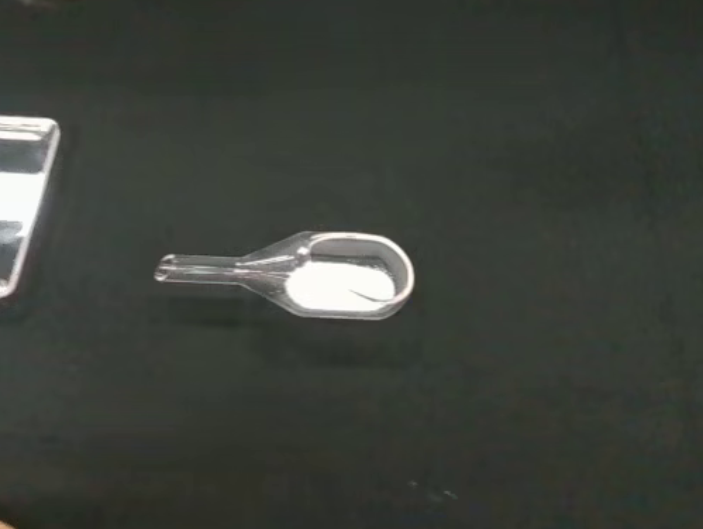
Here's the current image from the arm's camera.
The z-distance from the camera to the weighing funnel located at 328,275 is 14 in.
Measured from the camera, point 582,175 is 16 in away.
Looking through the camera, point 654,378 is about 14 in away.
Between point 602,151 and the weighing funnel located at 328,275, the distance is 6 in.
